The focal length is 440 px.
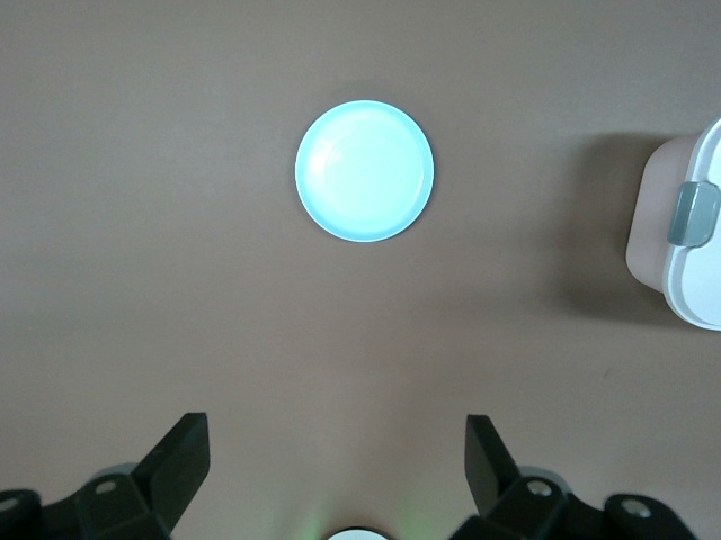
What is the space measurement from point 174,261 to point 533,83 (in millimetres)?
555

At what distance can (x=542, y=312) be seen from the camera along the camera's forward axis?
62.6 centimetres

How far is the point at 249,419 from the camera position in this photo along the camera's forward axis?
2.240ft

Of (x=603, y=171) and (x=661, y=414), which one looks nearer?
(x=603, y=171)

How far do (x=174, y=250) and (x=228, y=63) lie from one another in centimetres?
27.1

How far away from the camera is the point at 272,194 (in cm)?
61.2

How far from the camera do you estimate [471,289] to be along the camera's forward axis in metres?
0.62

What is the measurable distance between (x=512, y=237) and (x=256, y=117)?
15.30 inches

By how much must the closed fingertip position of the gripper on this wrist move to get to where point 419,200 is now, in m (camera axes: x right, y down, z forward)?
(0.085, -0.162, 0.427)

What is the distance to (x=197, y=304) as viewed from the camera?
2.131 feet

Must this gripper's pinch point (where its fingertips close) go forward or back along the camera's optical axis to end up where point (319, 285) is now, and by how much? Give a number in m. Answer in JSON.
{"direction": "forward", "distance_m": 0.470}

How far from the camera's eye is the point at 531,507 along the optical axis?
0.10 m

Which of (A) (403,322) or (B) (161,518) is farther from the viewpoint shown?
(A) (403,322)

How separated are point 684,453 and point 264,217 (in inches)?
28.44

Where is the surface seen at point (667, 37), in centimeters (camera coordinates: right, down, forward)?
(38.3, -30.0, 54.8)

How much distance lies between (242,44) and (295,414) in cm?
53.6

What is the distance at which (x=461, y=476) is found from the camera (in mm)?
684

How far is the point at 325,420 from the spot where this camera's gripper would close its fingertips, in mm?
540

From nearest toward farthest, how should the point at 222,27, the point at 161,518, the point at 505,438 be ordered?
the point at 161,518 < the point at 222,27 < the point at 505,438

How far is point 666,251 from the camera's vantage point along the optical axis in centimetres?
49.0

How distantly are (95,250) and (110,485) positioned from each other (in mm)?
638

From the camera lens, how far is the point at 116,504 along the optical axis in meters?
0.10

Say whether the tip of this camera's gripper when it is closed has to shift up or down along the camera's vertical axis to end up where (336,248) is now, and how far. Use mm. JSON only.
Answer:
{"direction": "up", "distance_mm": 100}

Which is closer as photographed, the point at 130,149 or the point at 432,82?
the point at 432,82

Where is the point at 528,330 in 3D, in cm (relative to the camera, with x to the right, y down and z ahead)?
(23.9, 8.0, 63.2)

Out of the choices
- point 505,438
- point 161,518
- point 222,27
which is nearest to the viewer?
point 161,518

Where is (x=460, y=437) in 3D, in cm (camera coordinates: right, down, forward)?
(14.8, 25.0, 67.0)
